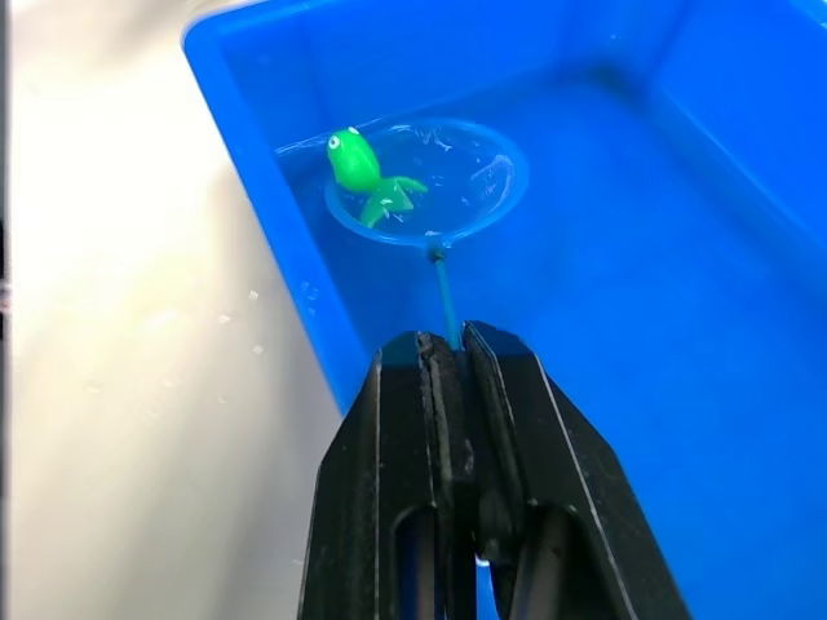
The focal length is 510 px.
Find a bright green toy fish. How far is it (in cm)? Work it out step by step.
Pixel: (354, 162)
Edge pixels: (327, 150), (401, 211)
Size in pixels = sqrt((401 - 327)^2 + (211 - 150)^2) = 96 px
Physical size ≈ 3.4 cm
Depth = focal length * physical size / size in pixels = 510 * 3.4 / 96 = 18.1 cm
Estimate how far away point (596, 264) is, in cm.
20.7
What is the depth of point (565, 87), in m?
0.252
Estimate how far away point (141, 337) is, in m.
0.217
